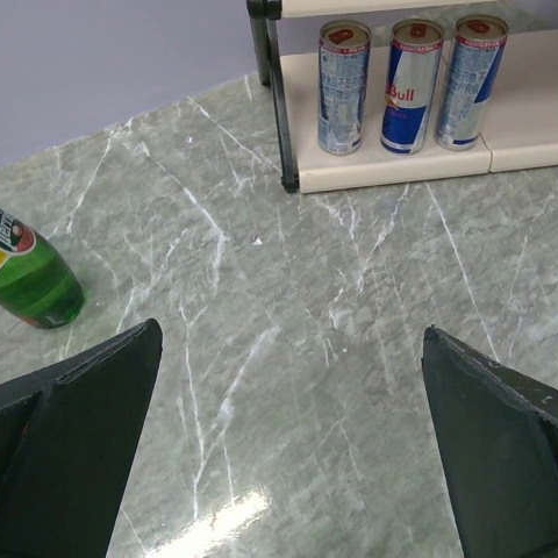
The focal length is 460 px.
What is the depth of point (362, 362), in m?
0.428
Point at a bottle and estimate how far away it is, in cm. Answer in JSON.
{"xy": [12, 262], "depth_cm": 37.4}
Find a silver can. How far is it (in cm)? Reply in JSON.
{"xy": [345, 40], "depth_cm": 44.1}
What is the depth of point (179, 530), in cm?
35.7
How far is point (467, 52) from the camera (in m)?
0.444
